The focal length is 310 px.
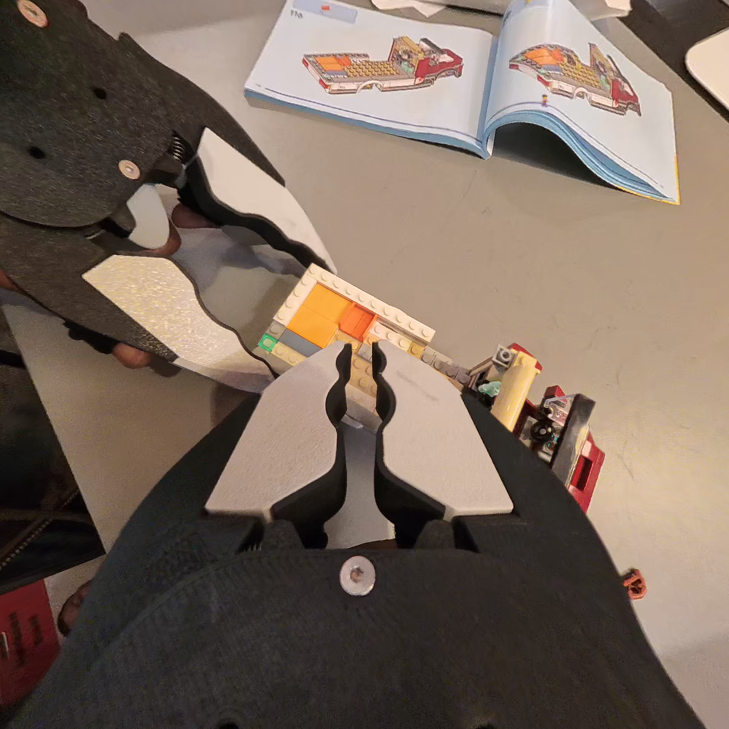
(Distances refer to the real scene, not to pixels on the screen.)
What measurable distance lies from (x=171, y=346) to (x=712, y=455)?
0.316 meters

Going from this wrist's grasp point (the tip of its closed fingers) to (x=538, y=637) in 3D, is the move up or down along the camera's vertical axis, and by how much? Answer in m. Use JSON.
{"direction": "down", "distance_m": 0.047}

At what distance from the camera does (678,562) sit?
7.00 inches

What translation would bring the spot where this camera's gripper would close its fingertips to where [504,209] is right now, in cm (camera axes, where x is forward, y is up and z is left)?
(8.7, 10.9, -10.7)

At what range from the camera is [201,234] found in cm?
20.6

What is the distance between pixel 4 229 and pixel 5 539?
147 millimetres

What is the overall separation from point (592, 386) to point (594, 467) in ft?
0.259

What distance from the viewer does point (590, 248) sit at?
228mm

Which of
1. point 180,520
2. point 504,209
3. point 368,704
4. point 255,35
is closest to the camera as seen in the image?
point 368,704

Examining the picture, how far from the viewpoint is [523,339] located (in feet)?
0.675

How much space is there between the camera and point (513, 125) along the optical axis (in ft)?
0.832

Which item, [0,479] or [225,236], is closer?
[0,479]

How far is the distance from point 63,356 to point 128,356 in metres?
0.081

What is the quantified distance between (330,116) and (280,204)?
0.142m

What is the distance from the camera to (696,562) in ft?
0.586

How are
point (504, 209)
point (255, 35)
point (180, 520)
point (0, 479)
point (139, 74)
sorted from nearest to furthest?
point (180, 520)
point (139, 74)
point (0, 479)
point (504, 209)
point (255, 35)

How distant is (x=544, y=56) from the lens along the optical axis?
21.6 cm

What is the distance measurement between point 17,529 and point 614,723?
0.759 ft

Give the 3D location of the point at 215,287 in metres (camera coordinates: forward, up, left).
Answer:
(0.198, 0.050, 0.096)

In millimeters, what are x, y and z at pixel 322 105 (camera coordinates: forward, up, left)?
(238, 202, 33)

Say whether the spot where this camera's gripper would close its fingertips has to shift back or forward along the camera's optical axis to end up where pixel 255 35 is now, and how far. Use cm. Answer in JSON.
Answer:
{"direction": "forward", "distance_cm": 11.2}

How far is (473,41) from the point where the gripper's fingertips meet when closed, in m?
0.306

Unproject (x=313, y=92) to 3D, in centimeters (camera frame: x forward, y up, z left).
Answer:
(24.1, 21.4, 4.0)

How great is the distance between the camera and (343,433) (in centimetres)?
18.2

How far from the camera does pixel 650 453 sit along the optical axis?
19.3cm

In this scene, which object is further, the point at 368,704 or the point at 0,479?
the point at 0,479

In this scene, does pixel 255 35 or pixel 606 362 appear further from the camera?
pixel 255 35
